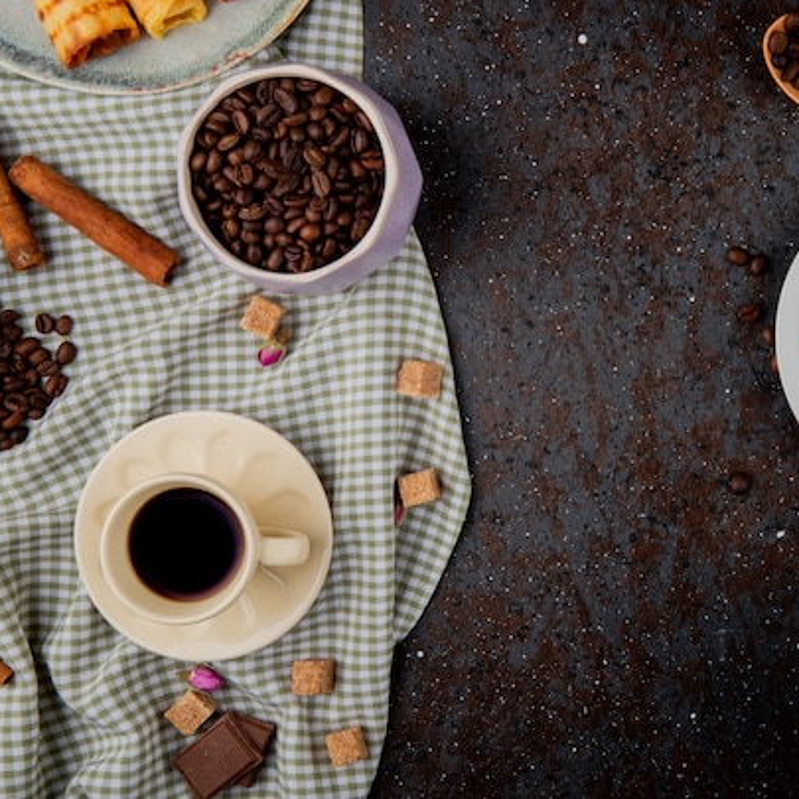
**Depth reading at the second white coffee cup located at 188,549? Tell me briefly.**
It's about 71.7 centimeters away.

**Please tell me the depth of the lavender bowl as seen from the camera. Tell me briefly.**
Looks like 70.6 centimeters.

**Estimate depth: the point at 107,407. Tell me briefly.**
76.6 centimeters or so.

